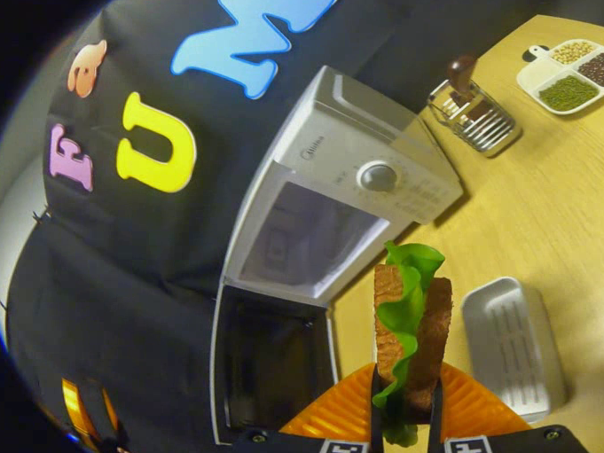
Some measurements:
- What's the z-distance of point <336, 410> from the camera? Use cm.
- 8.7 cm
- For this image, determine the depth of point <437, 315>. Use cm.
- 11.2 cm
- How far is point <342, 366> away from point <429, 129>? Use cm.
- 54.7 cm
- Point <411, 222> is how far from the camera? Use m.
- 0.433 m
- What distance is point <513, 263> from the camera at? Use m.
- 0.235 m
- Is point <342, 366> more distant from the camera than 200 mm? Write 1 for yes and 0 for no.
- 1
